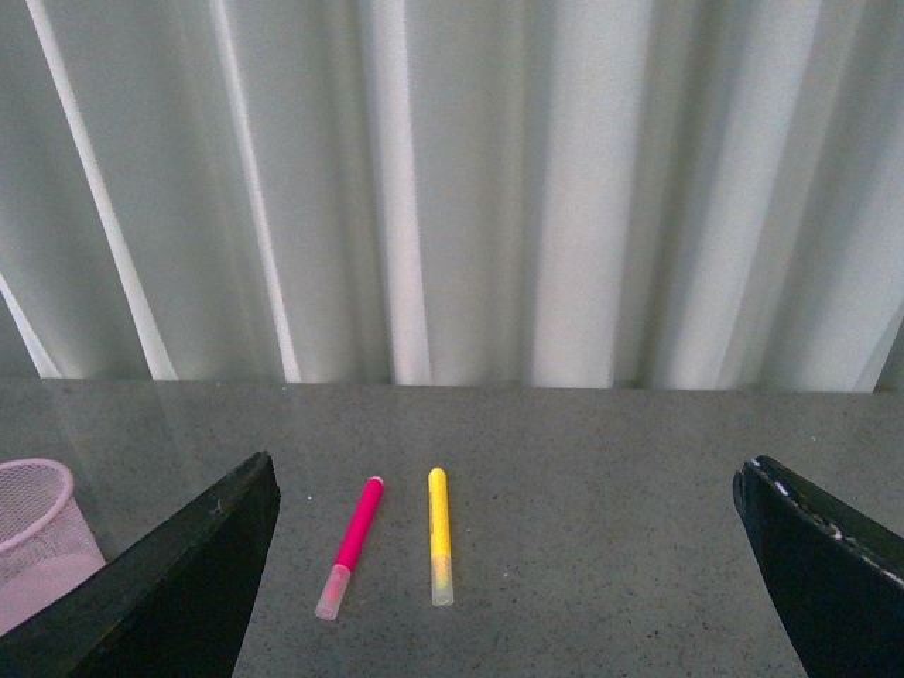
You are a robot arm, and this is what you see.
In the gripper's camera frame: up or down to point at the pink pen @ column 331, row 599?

down

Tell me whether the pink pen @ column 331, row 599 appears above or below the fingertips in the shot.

below

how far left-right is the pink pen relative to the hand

left by 0.096 m

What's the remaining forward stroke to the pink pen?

approximately 0.182 m

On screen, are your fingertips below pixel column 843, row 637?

no

